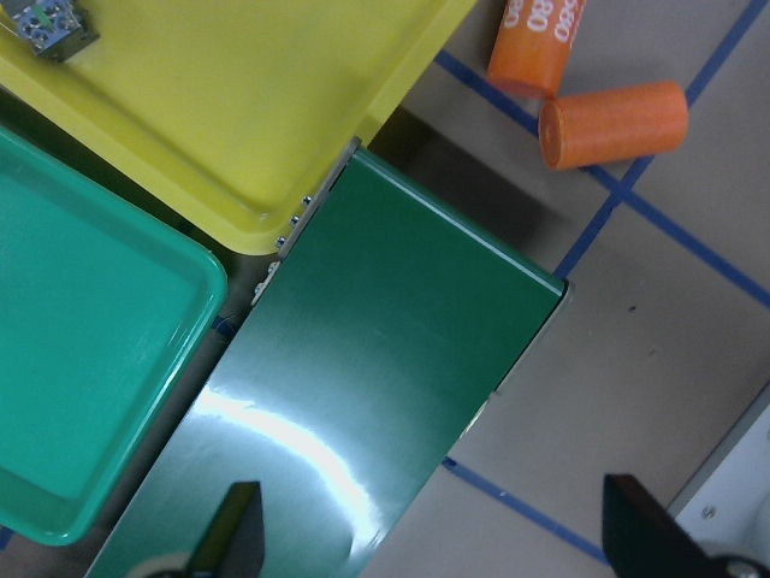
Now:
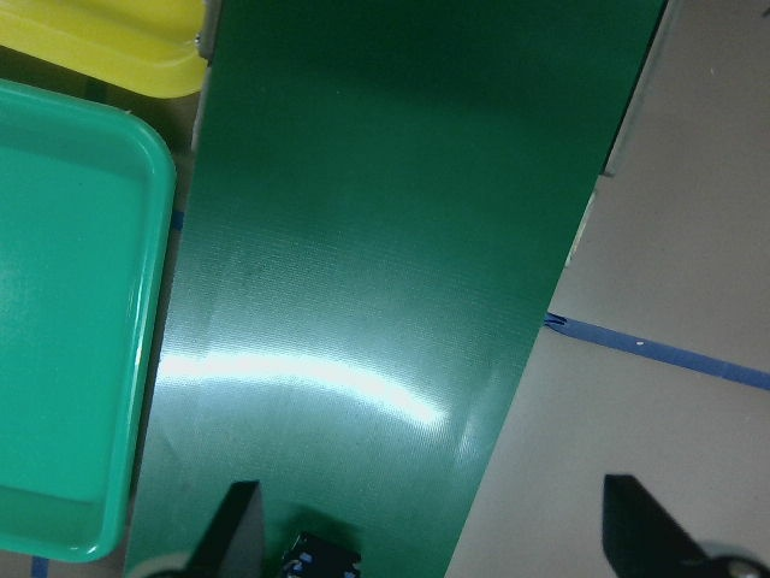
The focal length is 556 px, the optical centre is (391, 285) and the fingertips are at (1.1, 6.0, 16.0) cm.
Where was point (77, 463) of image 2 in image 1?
[69, 467]
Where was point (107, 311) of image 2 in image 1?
[139, 363]
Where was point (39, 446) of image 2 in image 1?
[44, 447]
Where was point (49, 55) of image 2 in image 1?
[169, 206]
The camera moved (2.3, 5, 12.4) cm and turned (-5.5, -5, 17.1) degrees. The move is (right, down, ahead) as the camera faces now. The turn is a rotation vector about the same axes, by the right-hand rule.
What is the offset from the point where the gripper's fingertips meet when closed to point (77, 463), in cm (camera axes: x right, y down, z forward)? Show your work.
Match in image 1: (69, 467)
Lens distortion: small
Corrected for the turn = (69, 467) rotated by (5.5, 5, -17.1) degrees = (193, 477)
Shift in x = 193 - 77 = 116 px
Pixels from centre = 193 - 391 = -198 px
Depth = (focal length * move right - pixels from centre * move ahead) / shift = (556 * 2.3 - (-198) * 12.4) / 116 = (1278.8 - (-2455.2)) / 116 = 3734 / 116 = 32.2 cm
Right of the camera = (x - centre x) * depth / focal length = (77 - 391) * 32.2 / 556 = -18.2 cm
Down from the camera = (y - centre y) * depth / focal length = (463 - 285) * 32.2 / 556 = 10.3 cm
Offset = (right, down, depth) - fingertips = (-18.2, 10.3, 32.2) - (1.1, 6.0, 16.0) = (-19.3, 4.3, 16.2) cm
Between the fingers? no
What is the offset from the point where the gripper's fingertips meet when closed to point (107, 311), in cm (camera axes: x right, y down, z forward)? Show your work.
Match in image 1: (139, 363)
Lens distortion: small
Corrected for the turn = (139, 363) rotated by (5.5, 5, -17.1) degrees = (222, 368)
Shift in x = 222 - 107 = 115 px
Pixels from centre = 222 - 391 = -169 px
Depth = (focal length * move right - pixels from centre * move ahead) / shift = (556 * 2.3 - (-169) * 12.4) / 115 = (1278.8 - (-2095.6)) / 115 = 3374.4 / 115 = 29.3 cm
Right of the camera = (x - centre x) * depth / focal length = (107 - 391) * 29.3 / 556 = -15.0 cm
Down from the camera = (y - centre y) * depth / focal length = (311 - 285) * 29.3 / 556 = 1.4 cm
Offset = (right, down, depth) - fingertips = (-15.0, 1.4, 29.3) - (1.1, 6.0, 16.0) = (-16.1, -4.6, 13.3) cm
Between the fingers? no
